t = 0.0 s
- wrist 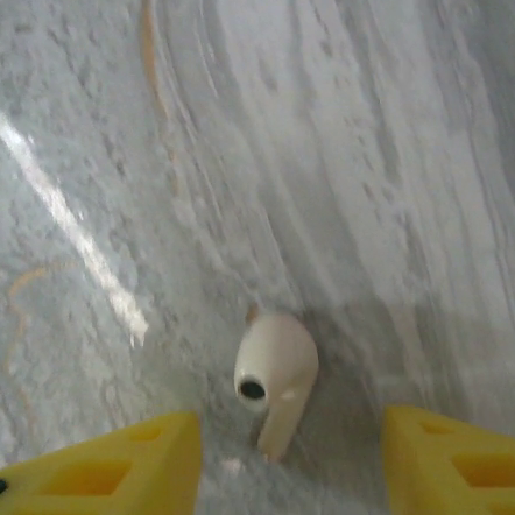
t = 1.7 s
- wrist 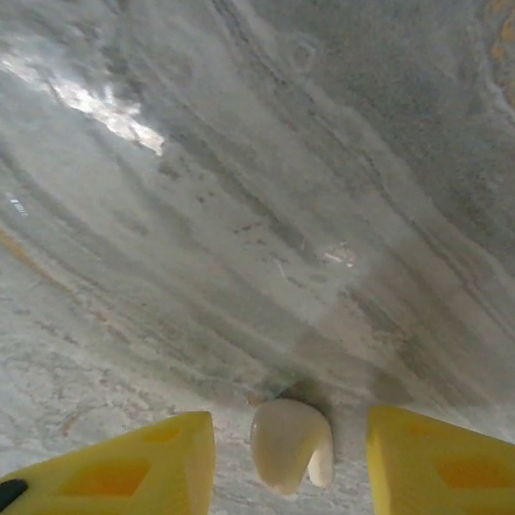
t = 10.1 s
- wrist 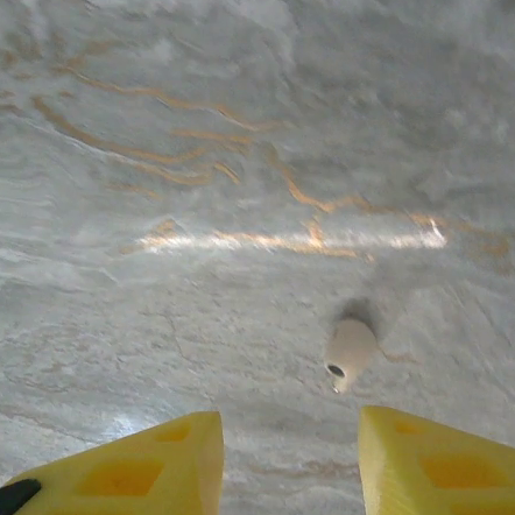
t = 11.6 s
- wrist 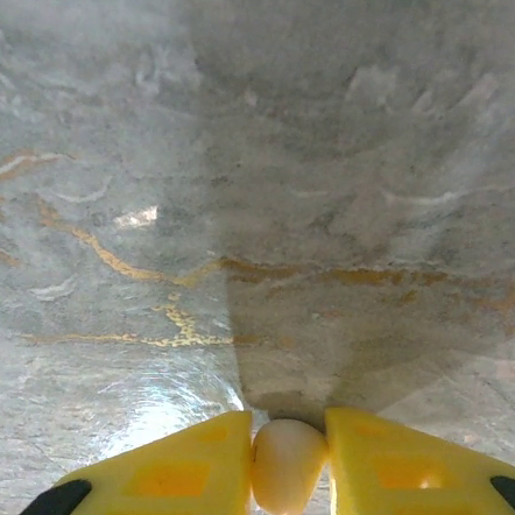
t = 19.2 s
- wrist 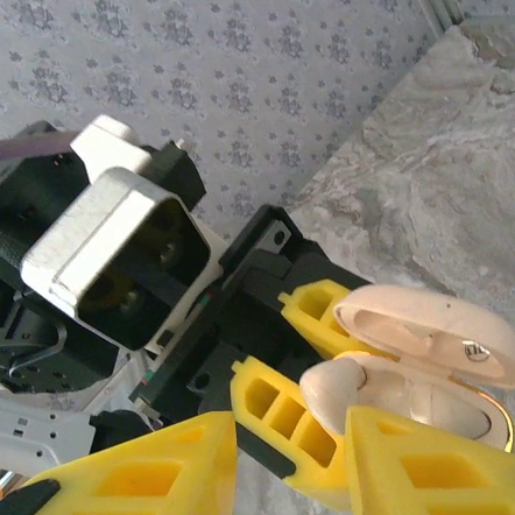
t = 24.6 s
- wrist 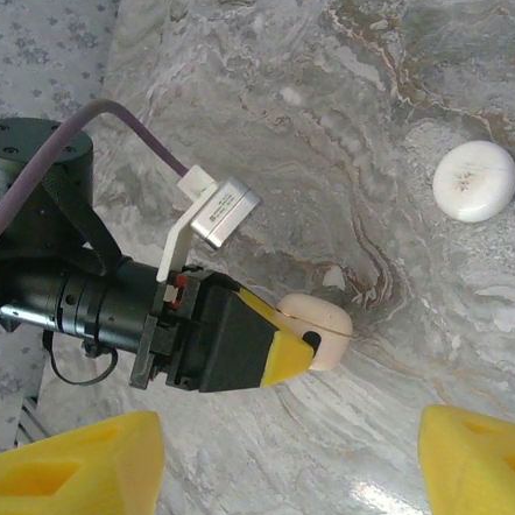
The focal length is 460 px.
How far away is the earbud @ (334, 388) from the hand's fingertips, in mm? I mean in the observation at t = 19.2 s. 24
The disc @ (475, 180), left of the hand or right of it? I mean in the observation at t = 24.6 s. right
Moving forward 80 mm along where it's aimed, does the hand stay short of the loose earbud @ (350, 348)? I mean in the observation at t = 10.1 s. no
